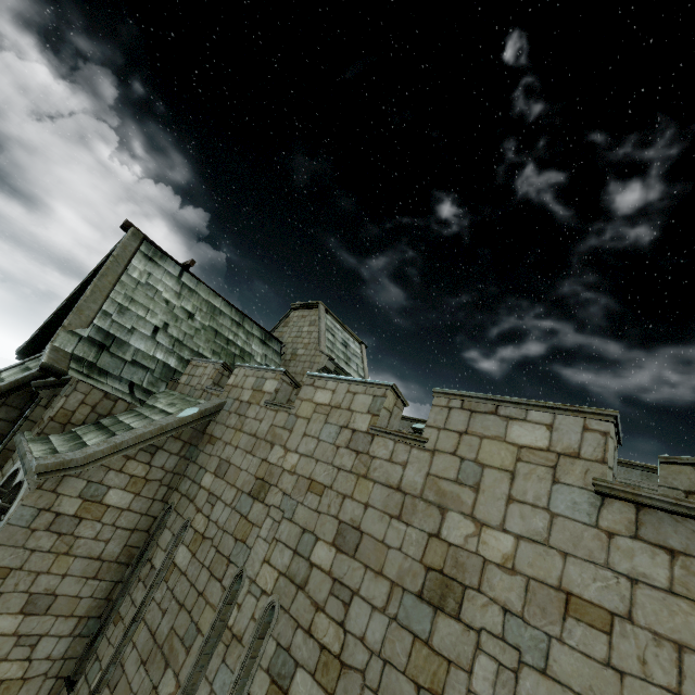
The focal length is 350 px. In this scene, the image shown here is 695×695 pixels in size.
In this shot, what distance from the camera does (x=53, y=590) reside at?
275 inches

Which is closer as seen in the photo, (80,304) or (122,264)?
(80,304)

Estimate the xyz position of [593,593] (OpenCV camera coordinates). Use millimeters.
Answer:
(2392, 2392, 3379)

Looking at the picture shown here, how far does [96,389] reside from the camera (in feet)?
31.7

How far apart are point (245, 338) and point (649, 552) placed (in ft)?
52.1

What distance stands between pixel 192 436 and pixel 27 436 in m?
4.18

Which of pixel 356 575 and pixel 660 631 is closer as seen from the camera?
pixel 660 631

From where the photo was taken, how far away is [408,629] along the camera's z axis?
162 inches

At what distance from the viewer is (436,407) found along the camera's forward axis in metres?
5.49

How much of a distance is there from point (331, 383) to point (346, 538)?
2933 mm

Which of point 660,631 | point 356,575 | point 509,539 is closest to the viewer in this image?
point 660,631

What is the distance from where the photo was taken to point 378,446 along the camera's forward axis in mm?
5727

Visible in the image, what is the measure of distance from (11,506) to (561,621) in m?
9.36

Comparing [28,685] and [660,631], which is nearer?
[660,631]

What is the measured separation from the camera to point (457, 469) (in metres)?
4.77

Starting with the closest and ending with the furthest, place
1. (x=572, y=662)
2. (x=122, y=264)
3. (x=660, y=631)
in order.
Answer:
(x=660, y=631) < (x=572, y=662) < (x=122, y=264)

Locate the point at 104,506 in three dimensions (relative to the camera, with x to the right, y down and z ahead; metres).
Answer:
(-5.28, 3.46, 7.56)

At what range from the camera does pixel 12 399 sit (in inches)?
370

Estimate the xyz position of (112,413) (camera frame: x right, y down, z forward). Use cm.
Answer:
(-675, 189, 998)

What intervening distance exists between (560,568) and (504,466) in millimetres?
1159

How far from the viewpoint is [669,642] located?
2.96 metres

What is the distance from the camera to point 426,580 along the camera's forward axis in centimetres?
428

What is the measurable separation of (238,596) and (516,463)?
16.2ft
